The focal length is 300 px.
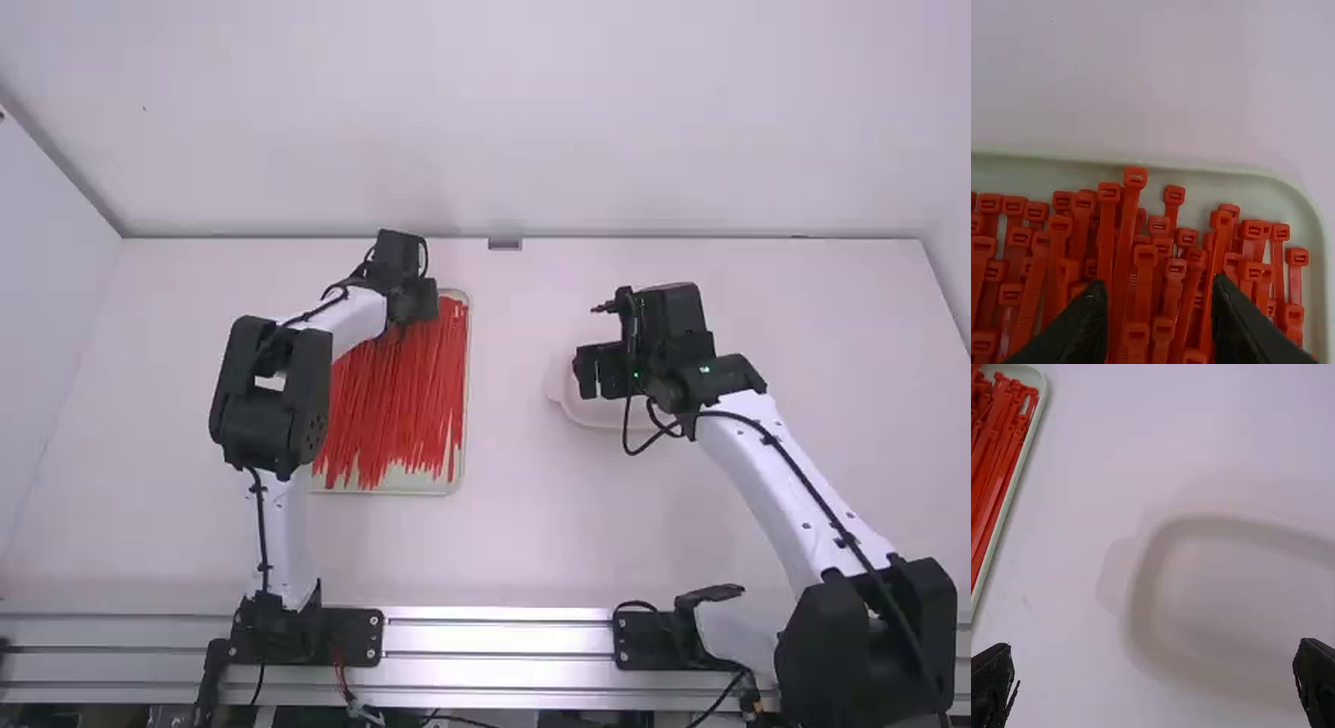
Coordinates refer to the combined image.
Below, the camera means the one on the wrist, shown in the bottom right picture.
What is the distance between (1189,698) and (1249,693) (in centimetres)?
5.1

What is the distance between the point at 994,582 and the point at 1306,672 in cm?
29.5

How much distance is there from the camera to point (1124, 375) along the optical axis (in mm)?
325

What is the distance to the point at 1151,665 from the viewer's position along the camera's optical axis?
258 millimetres

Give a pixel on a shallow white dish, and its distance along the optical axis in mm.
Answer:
(1251, 592), 256 mm

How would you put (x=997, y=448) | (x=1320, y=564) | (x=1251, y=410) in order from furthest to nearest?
(x=997, y=448) → (x=1251, y=410) → (x=1320, y=564)

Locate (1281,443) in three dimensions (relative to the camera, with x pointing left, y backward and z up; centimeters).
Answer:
(-12.2, -28.2, 9.8)

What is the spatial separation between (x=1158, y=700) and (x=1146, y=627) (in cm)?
6.4

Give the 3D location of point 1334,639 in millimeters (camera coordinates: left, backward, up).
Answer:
(-146, -236, -75)

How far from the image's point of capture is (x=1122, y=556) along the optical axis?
0.925 ft

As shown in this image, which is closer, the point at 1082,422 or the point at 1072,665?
the point at 1072,665

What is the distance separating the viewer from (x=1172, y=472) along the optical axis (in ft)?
0.962

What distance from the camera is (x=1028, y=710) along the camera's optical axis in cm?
26.9

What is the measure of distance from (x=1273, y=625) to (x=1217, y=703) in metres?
0.080

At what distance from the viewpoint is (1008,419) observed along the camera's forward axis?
0.324m

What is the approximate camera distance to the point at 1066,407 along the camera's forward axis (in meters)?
0.328

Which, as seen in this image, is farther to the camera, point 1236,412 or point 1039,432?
point 1039,432

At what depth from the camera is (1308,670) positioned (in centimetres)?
8.7
